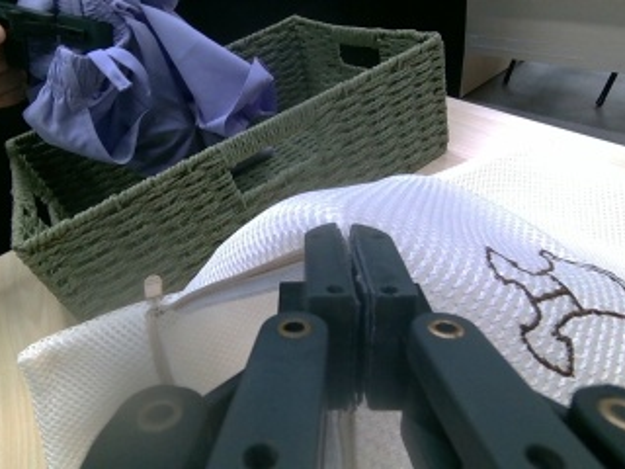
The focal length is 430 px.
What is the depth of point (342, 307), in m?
0.079
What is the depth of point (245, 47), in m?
0.544
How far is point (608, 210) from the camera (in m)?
0.311
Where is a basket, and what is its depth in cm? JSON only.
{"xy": [282, 186], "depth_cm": 35.4}
